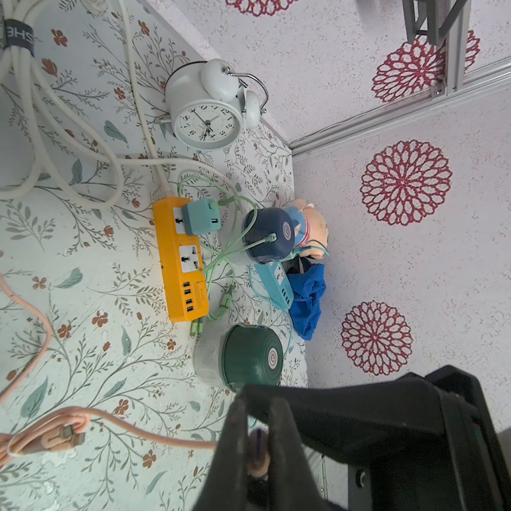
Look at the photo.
range the orange power strip at (180, 251) to the white alarm clock at (214, 107):
18 centimeters.
width of the orange power strip at (180, 251) in scene:
5 centimeters.
the orange power strip at (180, 251) z-depth:
38 centimeters.
depth of the white alarm clock at (214, 107):
36 centimeters.
